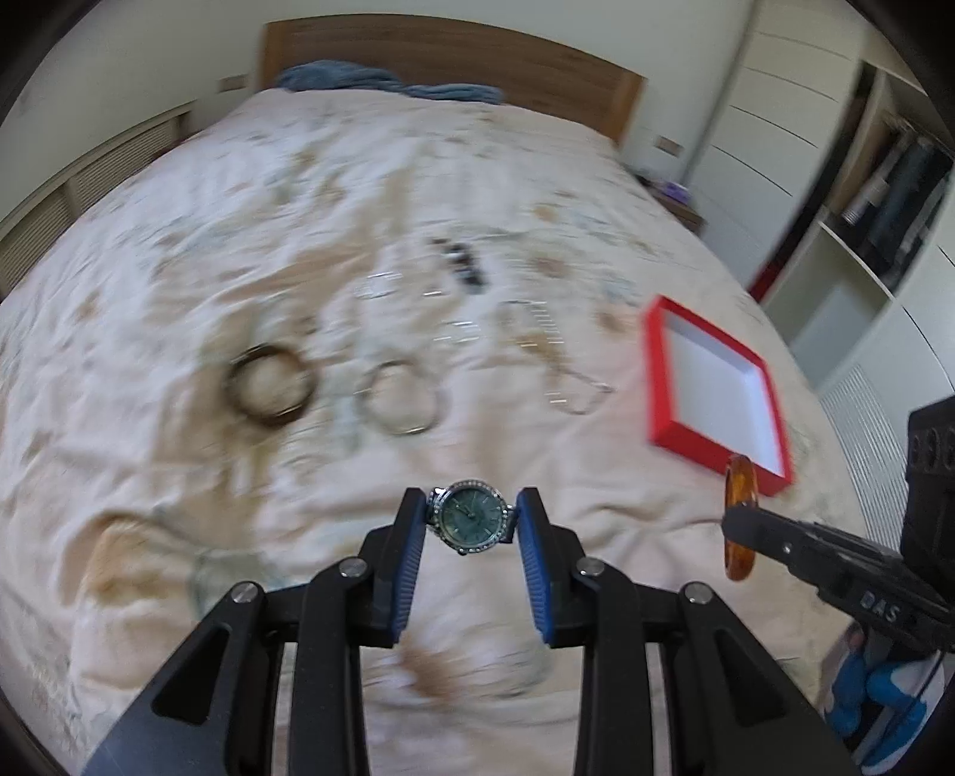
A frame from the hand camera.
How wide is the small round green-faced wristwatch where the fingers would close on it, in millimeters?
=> 26
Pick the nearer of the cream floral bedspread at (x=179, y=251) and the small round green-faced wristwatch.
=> small round green-faced wristwatch
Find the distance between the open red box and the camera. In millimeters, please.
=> 391
